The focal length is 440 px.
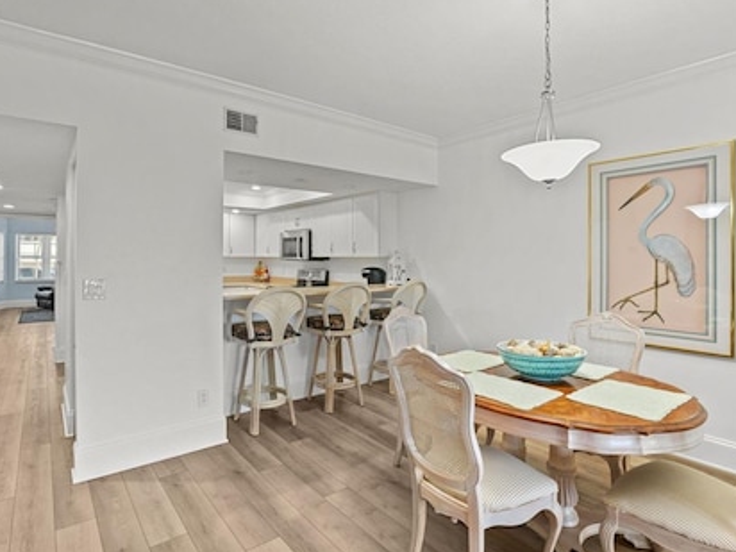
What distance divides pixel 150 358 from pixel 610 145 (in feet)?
12.0

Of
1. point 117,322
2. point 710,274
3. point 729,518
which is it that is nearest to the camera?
point 729,518

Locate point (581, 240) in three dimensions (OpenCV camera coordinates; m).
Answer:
(1.66, -0.30, 3.71)

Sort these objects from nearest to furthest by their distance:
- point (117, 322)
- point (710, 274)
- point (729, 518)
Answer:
point (729, 518)
point (117, 322)
point (710, 274)

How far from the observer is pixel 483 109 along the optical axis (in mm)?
3793

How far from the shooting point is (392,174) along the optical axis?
427 centimetres

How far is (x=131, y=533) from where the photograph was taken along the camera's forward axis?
210 cm

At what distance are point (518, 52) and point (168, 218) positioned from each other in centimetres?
246

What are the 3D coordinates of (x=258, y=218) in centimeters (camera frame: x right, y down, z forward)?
(-190, -99, 718)

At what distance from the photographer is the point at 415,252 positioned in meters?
5.03

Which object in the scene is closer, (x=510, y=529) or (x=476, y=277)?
(x=510, y=529)

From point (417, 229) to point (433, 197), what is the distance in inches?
16.2

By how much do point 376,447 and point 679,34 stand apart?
3143 mm

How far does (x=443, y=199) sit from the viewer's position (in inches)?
185

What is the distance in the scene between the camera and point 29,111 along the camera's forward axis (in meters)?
2.20

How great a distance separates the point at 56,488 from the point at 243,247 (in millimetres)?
5013

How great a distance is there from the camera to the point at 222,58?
2.58 meters

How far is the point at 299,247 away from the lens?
635cm

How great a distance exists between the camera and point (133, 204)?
8.58ft

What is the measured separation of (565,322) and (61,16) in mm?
3989

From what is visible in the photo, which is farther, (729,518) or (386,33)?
(386,33)

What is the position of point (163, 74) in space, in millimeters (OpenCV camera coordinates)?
(-1344, -1321, 2646)

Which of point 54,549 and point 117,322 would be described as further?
point 117,322
